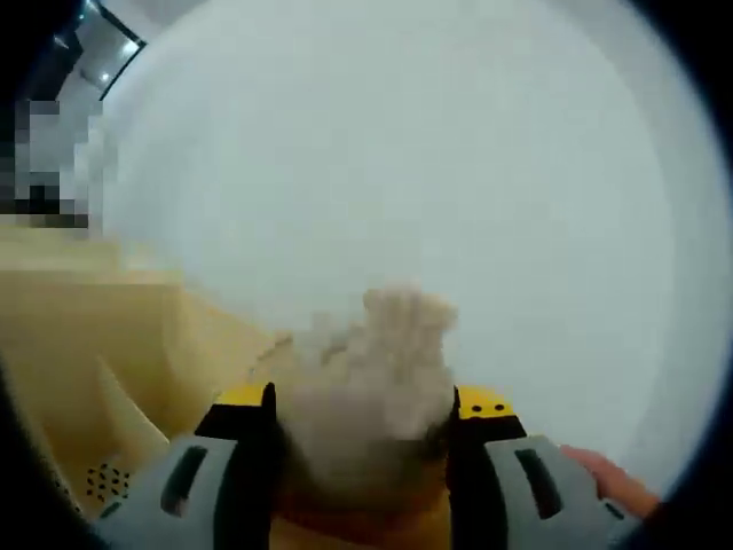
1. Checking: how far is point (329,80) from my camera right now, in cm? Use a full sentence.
The depth at point (329,80) is 20.8 cm.
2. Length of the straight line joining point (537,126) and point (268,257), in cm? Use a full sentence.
Between point (537,126) and point (268,257), the distance is 31.7 cm.
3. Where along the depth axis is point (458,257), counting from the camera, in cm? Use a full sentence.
The z-distance from the camera to point (458,257) is 18.3 cm.
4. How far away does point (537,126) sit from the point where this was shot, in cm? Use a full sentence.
Seen from the camera, point (537,126) lies at a depth of 18.0 cm.
